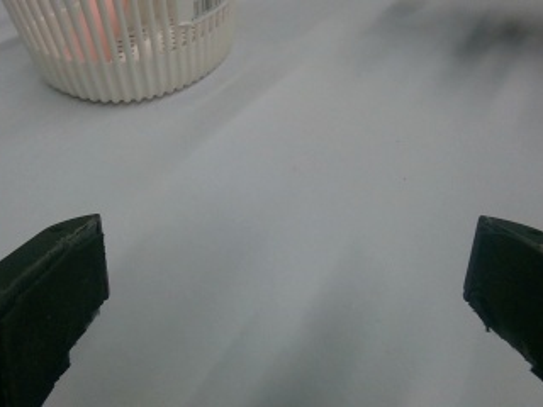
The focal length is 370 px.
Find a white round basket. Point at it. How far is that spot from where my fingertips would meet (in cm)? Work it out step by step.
Where the fingertips would meet: at (284, 228), depth ≈ 11.4 cm
White round basket: at (119, 50), depth ≈ 21.1 cm
Forward = object depth - fingertip depth = 21.1 - 11.4 = 9.7 cm
Right of the fingertips ≈ -8.6 cm
Down from the fingertips ≈ -9.6 cm
Straight-line distance = √(forward² + right² + down²) = √(9.7² + (-8.6)² + (-9.6)²) = 16.1 cm
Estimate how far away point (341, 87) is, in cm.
27.2
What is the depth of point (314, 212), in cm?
19.6
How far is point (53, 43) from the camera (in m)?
0.209
